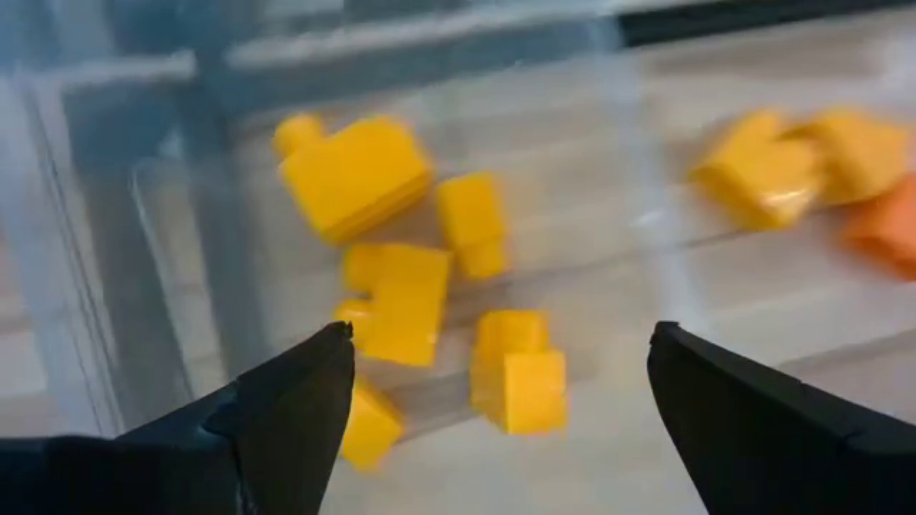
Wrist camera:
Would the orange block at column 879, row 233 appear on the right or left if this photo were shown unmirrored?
Right
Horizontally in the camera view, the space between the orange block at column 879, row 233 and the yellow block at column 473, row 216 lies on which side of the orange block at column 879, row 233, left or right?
Left
